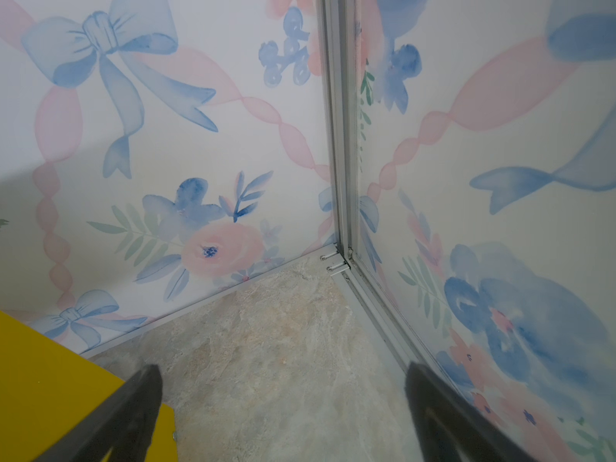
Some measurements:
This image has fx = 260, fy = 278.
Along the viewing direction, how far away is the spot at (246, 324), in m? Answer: 0.438 m
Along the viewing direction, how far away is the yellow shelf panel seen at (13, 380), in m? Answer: 0.162 m
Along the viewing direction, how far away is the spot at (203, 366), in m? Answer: 0.398 m
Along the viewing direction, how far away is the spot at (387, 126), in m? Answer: 0.321 m
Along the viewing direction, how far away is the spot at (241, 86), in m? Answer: 0.318 m
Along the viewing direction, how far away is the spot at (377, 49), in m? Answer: 0.289 m
